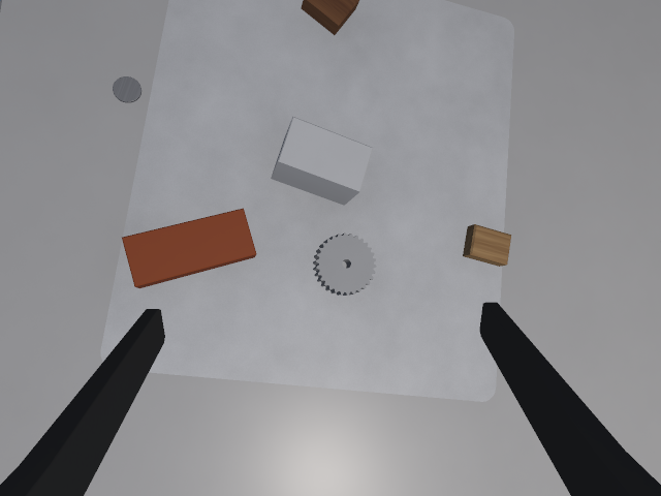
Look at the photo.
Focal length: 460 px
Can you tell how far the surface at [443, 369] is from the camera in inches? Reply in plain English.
Its depth is about 13.6 in.
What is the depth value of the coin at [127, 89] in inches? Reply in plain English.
12.6 in or so.
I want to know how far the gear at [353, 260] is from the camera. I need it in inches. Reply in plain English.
Roughly 13.0 in.
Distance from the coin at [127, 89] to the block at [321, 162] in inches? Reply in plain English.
Roughly 5.7 in.
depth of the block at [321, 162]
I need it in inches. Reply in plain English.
Estimated at 11.9 in.
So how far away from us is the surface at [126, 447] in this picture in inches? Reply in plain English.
Depth: 11.4 in.
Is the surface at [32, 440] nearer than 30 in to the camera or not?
Yes.
